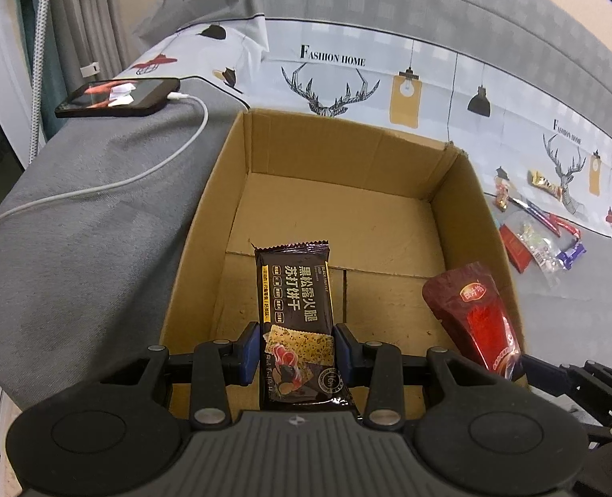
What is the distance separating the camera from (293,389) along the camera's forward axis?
0.127m

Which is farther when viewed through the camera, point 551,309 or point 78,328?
point 551,309

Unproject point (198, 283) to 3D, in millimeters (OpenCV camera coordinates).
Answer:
(-88, 29, 234)

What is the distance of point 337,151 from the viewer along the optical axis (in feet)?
1.171

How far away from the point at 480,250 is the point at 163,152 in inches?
12.86

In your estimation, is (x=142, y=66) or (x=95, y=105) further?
(x=142, y=66)

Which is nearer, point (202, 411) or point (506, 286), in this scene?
point (202, 411)

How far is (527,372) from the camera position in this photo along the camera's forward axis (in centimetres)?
14.9

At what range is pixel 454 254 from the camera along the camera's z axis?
329 mm

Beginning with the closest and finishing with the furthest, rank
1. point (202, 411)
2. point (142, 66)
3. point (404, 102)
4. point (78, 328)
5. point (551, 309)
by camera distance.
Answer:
point (202, 411) → point (78, 328) → point (142, 66) → point (551, 309) → point (404, 102)

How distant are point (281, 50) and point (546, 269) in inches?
24.67

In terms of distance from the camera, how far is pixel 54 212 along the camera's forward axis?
0.557ft

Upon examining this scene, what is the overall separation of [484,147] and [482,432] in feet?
2.099

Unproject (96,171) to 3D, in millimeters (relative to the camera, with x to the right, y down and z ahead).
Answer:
(-174, -66, 197)

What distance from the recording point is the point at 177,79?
0.281m

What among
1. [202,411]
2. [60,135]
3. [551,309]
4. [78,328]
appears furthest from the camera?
[551,309]

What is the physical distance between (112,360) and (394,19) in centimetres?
66.3

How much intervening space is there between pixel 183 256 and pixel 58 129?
0.264 meters

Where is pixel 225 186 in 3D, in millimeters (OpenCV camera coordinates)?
(-82, -64, 291)

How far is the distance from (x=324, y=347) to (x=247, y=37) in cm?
53.8

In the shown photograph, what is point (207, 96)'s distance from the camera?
29.1cm

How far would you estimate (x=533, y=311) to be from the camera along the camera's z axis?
0.347 metres

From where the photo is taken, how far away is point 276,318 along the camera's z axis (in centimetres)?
14.7
